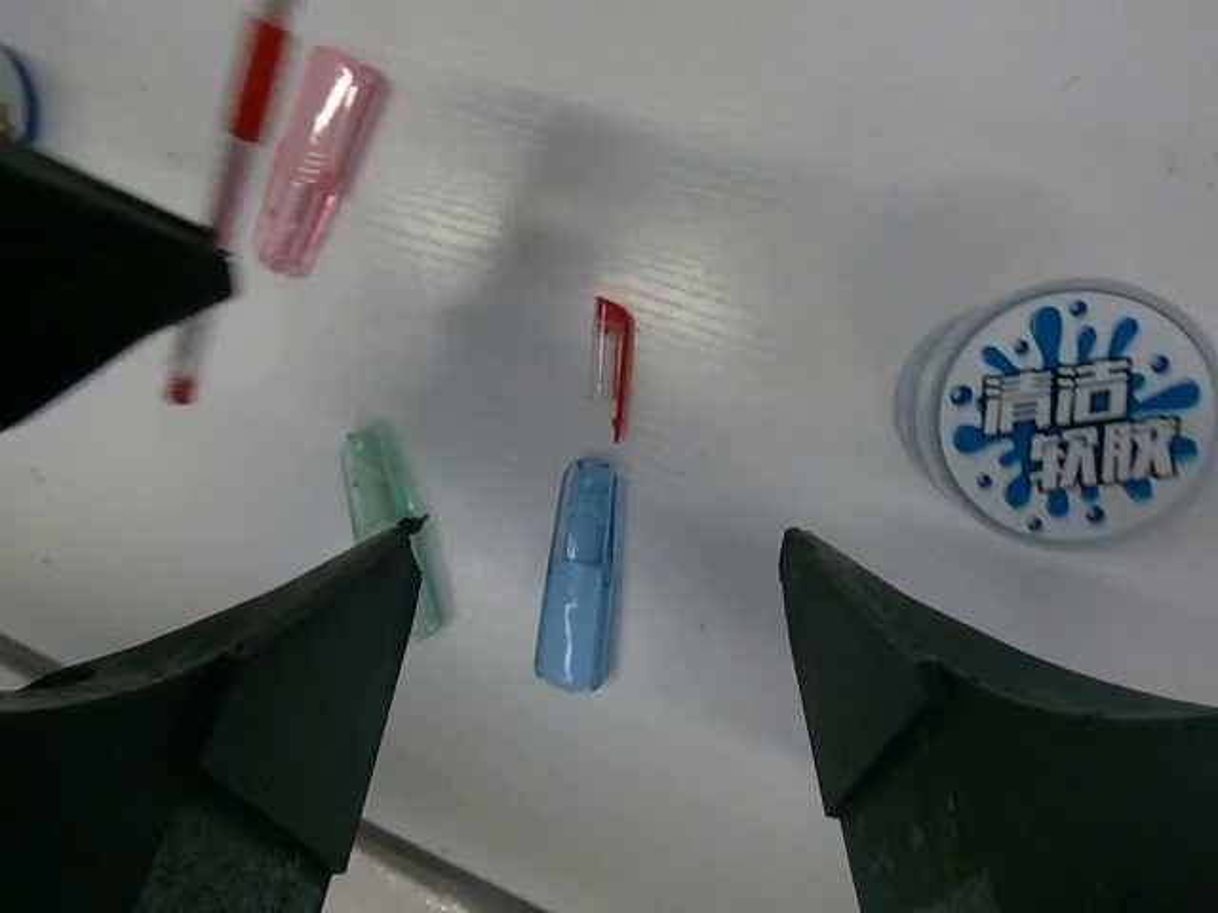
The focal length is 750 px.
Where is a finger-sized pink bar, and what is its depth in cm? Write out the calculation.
Pixel: (339, 99)
Endpoints: (281, 273), (353, 57)
Size in the image = sqrt((353 - 281)**2 + (273 - 57)**2) = 228 px
Physical size ~ 8.5 cm
Depth = focal length * physical size / size in the image = 750 * 8.5 / 228 = 28.0 cm
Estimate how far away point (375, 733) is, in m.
0.125
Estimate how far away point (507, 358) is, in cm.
27.6
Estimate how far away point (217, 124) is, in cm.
29.6
